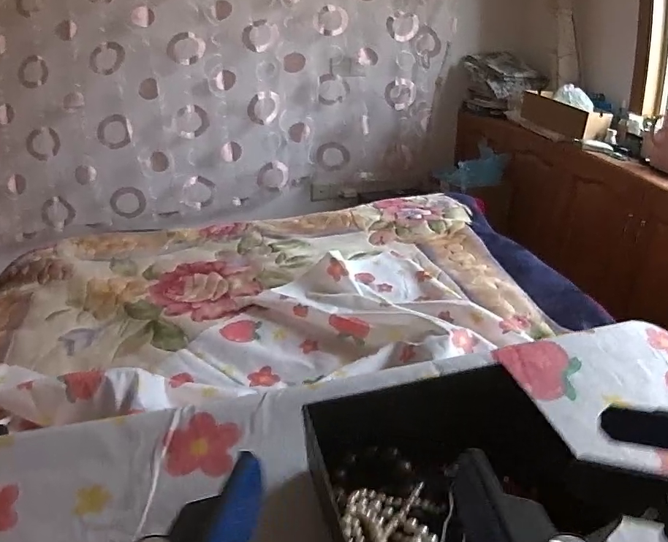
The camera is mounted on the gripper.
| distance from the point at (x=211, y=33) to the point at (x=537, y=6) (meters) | 1.5 |
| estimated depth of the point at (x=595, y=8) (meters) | 1.6 |
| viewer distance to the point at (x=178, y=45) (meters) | 1.6 |
